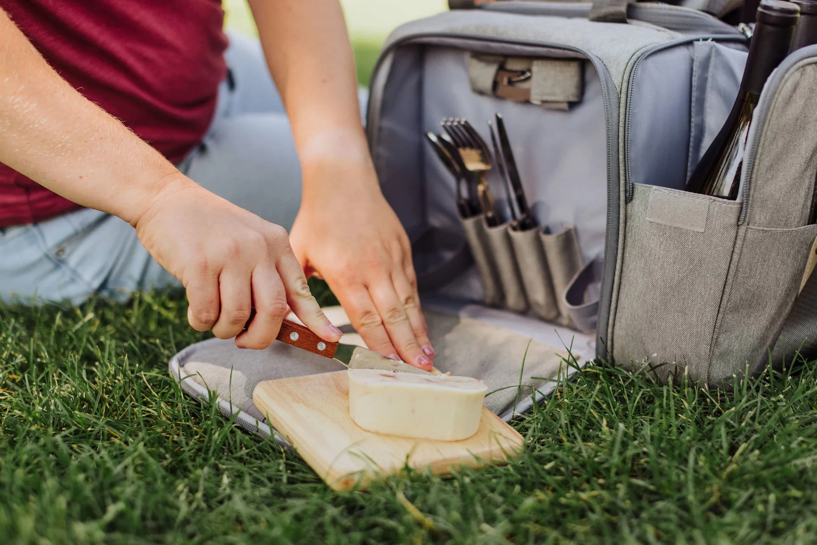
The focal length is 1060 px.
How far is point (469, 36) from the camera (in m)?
1.045
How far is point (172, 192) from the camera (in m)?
0.878
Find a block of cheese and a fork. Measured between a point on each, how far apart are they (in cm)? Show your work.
Block of cheese: at (415, 403), depth: about 83.9 cm
Fork: at (474, 161), depth: about 109.9 cm
Offset in the image plane: about 22.7 cm
Depth offset = 109.9 - 83.9 = 26.0 cm
Distance = sqrt(offset in the image plane^2 + depth offset^2) = sqrt(22.7^2 + 26.0^2) = 34.5 cm
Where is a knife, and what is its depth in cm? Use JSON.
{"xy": [340, 350], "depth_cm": 92.9}
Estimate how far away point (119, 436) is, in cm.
87.0
